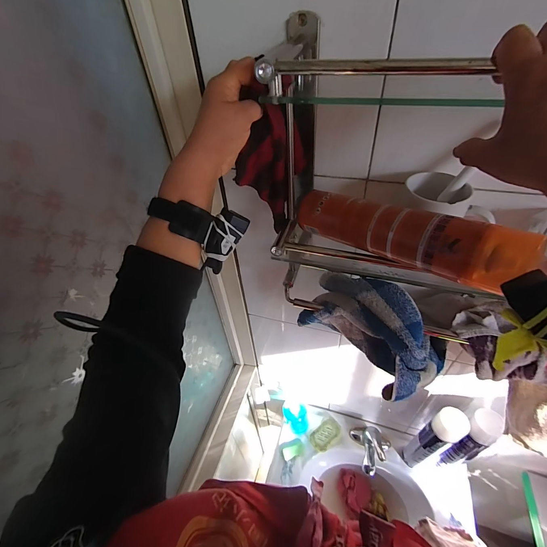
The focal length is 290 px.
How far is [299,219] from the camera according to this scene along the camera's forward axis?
435mm

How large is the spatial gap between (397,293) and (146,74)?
1.551 feet

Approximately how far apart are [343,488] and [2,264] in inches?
41.41

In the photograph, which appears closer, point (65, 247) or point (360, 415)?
point (65, 247)

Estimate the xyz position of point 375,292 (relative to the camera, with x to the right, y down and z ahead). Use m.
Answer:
(0.156, 0.030, 0.443)

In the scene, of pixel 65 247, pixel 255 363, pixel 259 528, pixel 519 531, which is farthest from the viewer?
pixel 519 531

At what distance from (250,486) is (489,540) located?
5.342 ft

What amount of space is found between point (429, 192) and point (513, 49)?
0.630 ft

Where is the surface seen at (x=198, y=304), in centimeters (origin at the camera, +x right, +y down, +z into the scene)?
(-16.7, 6.8, 64.2)

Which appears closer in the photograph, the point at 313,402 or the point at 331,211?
the point at 331,211

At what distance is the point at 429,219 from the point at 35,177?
403mm

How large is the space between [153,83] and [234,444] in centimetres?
103.1

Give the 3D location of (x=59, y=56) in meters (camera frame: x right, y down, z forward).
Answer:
(-0.210, -0.213, 0.282)

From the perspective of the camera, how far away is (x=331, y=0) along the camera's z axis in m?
0.316

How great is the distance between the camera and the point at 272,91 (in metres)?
0.287

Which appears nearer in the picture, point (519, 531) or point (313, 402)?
point (313, 402)

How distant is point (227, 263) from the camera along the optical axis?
0.637 meters

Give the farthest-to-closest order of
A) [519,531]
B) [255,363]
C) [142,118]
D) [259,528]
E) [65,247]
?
[519,531], [255,363], [142,118], [65,247], [259,528]

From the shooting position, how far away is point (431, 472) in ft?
2.747

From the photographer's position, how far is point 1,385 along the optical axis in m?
0.289

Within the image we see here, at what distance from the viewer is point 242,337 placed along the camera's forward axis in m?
0.821

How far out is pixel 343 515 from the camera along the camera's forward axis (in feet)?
2.865

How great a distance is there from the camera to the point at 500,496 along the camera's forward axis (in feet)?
4.049
